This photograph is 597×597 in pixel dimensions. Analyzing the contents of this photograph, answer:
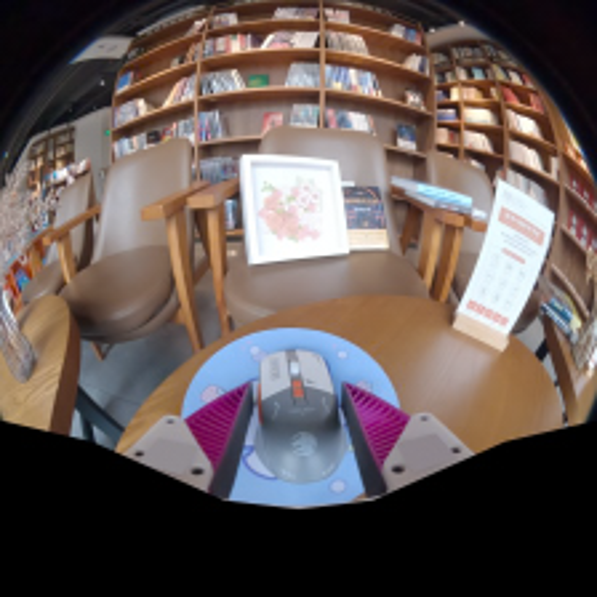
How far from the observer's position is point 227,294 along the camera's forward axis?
0.501 m

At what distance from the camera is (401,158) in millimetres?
1584

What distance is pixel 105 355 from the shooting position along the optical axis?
0.752m

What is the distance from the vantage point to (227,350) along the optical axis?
0.240 meters

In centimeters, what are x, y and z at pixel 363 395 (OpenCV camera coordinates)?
(4.1, 6.2, 13.3)

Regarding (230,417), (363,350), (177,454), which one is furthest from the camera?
(363,350)

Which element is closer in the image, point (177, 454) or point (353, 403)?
point (177, 454)

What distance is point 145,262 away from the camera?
61.8 cm

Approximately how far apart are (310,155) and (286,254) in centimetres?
38.9

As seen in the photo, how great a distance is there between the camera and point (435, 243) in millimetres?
547

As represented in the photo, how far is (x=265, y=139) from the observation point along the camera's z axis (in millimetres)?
671

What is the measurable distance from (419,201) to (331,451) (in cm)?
58.9

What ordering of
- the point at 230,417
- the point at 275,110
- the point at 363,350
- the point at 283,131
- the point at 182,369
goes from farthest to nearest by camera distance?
1. the point at 275,110
2. the point at 283,131
3. the point at 363,350
4. the point at 182,369
5. the point at 230,417

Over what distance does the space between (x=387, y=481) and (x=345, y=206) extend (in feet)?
2.341

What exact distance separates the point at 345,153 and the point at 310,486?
0.866 m

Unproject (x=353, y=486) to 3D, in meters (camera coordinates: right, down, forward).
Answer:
(0.042, 0.145, 0.130)

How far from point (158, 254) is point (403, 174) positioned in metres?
1.939

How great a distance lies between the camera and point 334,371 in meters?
0.226

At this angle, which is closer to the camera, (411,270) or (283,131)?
(411,270)

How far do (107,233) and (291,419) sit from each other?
0.991m

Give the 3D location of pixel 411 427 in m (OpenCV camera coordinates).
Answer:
(0.053, 0.061, 0.087)

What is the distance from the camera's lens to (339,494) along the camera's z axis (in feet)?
0.410

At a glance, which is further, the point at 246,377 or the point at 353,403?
the point at 246,377
